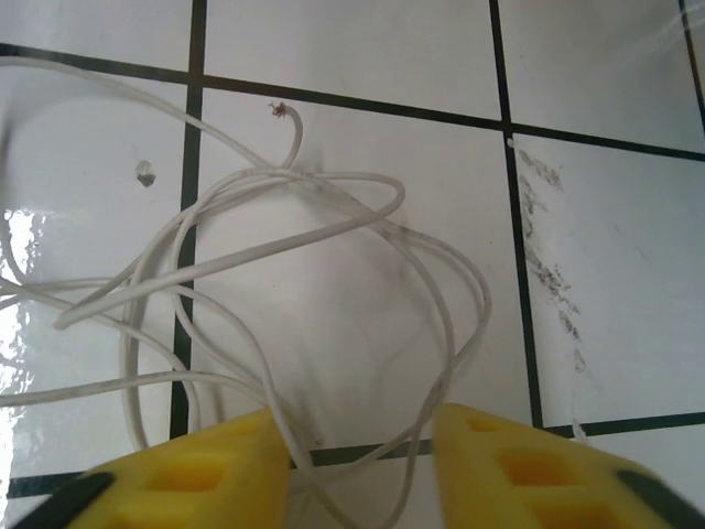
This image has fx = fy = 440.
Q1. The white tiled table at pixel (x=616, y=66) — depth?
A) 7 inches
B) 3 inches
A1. A

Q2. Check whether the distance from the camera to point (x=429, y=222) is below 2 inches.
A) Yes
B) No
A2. B

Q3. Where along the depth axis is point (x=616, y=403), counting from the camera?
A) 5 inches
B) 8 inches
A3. A

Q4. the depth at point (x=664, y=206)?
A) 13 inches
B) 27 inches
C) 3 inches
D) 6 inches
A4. D

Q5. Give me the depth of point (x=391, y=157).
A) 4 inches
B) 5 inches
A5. B

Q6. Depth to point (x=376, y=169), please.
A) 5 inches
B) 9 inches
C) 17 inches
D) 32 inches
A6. A

